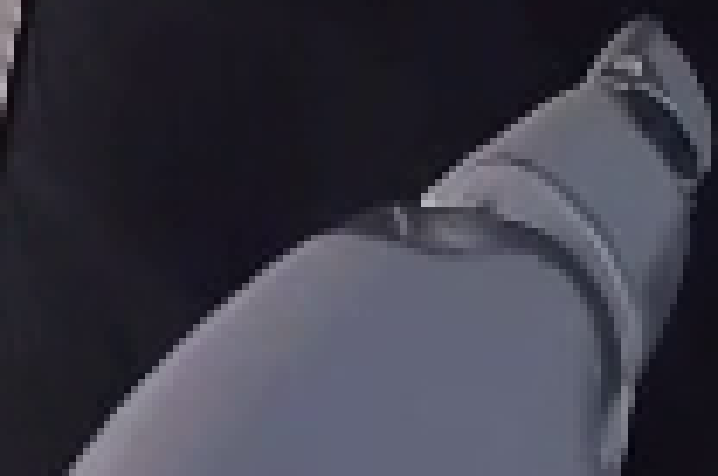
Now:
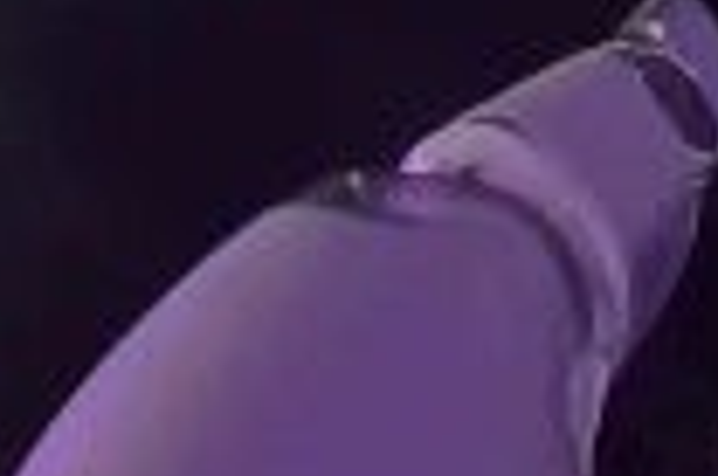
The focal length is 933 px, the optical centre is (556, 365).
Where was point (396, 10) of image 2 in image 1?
[493, 101]
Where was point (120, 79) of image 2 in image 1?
[221, 206]
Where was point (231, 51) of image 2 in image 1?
[329, 165]
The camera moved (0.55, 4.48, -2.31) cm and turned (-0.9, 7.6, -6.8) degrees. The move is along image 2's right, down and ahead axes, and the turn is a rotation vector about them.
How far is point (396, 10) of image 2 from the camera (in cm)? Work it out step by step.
Same point in image 1: (493, 101)
Lens distortion: too large to triangulate
Depth ≈ 77.3 cm
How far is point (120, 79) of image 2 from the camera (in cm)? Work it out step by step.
Same point in image 1: (221, 206)
Lens distortion: too large to triangulate
Depth ≈ 89.0 cm
